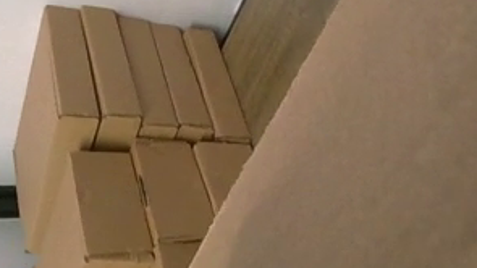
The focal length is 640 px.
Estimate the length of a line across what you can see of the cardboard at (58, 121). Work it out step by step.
Real size: about 22.2 cm
Opposite edges: (33, 250), (80, 16)
Size in pixels = sqrt((80 - 33)^2 + (250 - 16)^2) = 239 px
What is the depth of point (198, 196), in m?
0.50
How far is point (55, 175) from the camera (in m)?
0.53
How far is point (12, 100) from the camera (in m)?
0.64
